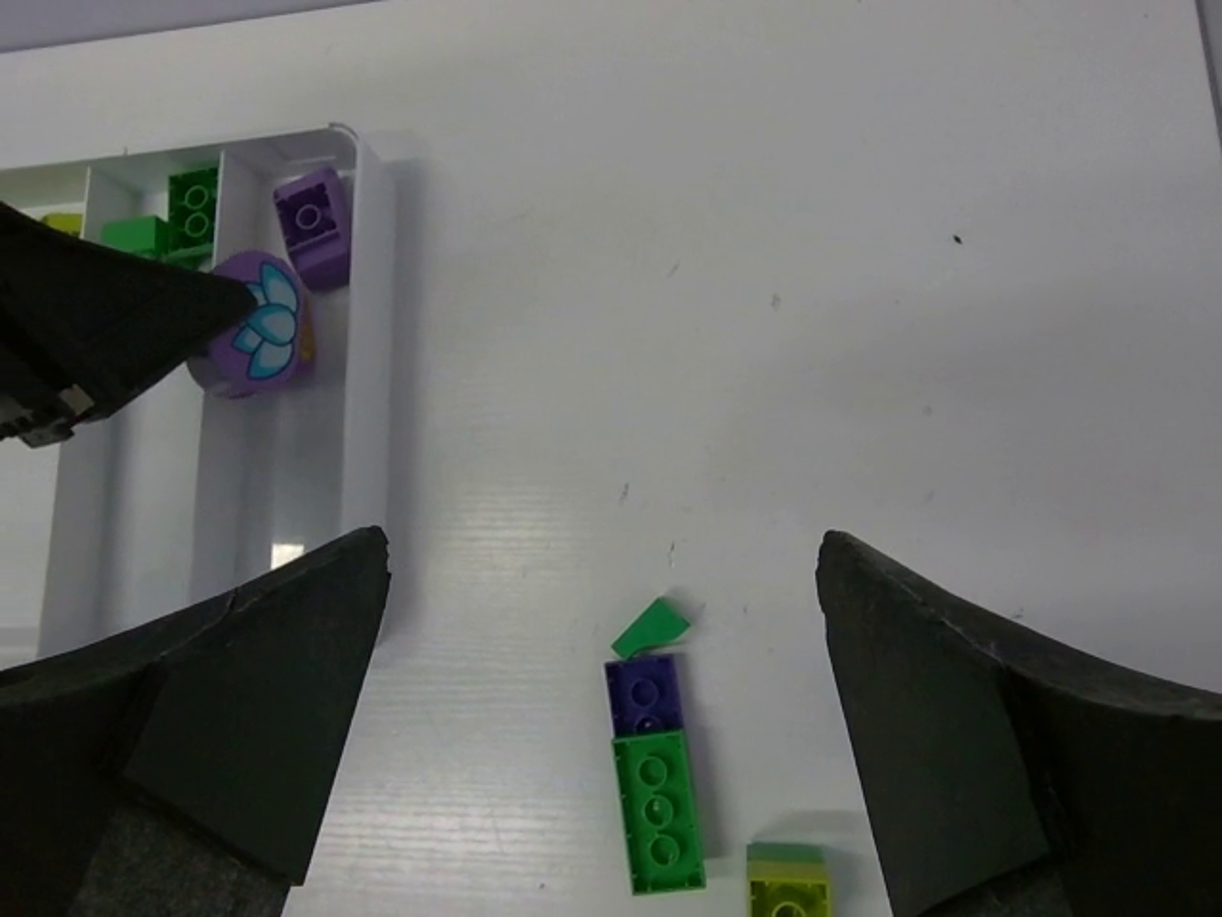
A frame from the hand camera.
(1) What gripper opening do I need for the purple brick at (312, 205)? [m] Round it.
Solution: Roughly 0.04 m.
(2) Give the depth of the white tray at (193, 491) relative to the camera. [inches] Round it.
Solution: Roughly 16 in.
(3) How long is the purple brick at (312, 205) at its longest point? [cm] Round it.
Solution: Roughly 6 cm.
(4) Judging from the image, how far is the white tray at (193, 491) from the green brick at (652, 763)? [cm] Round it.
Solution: Roughly 28 cm.
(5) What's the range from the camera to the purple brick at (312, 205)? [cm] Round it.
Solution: Roughly 39 cm.
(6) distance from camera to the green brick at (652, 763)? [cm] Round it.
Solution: Roughly 32 cm.
